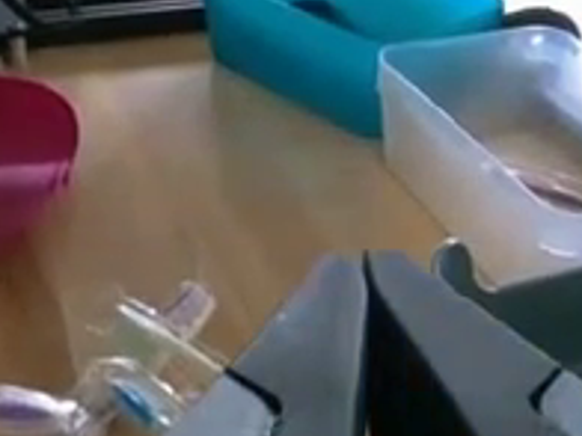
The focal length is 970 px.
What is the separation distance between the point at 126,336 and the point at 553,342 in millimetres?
175

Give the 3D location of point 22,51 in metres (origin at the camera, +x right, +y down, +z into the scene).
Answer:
(-0.186, -0.115, 0.656)

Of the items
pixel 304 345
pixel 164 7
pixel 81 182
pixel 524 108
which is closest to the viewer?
pixel 304 345

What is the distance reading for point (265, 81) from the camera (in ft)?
2.10

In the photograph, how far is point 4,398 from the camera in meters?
0.37

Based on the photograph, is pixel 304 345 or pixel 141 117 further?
pixel 141 117

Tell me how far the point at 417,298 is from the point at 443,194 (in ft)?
1.35

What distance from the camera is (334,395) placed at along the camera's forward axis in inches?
2.82

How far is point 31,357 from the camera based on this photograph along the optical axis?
0.41m

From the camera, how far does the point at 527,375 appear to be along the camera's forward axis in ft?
0.25

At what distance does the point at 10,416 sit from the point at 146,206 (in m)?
0.17

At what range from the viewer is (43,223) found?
1.627ft

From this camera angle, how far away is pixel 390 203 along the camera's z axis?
0.53 m

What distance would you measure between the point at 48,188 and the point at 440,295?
1.337 feet

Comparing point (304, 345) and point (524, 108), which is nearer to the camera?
point (304, 345)

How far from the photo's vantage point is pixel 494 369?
3.00 inches

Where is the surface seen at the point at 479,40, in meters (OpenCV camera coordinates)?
(0.111, -0.106, 0.563)

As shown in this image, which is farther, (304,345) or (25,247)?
(25,247)

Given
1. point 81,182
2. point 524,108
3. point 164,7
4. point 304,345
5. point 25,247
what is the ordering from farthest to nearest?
point 164,7, point 524,108, point 81,182, point 25,247, point 304,345

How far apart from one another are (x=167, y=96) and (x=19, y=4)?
14.1 centimetres

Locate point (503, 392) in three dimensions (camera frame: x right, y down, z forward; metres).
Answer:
(0.016, 0.013, 0.072)

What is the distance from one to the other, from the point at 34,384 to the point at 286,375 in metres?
0.35

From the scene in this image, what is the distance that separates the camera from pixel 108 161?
554mm
